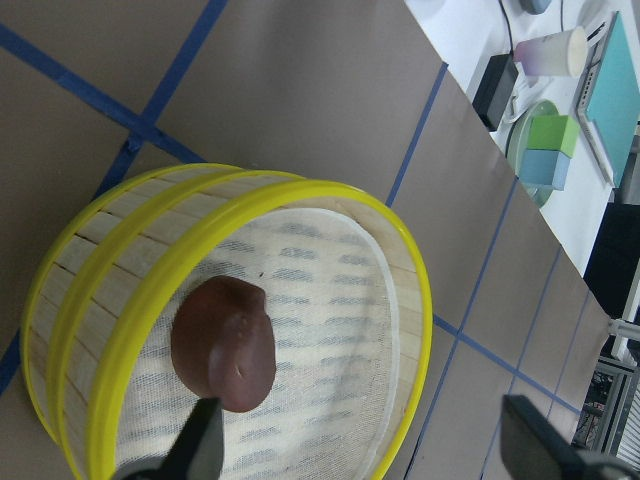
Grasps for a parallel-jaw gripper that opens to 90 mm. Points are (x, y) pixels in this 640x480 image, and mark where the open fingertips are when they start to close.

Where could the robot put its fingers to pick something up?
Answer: [[156, 357], [275, 327]]

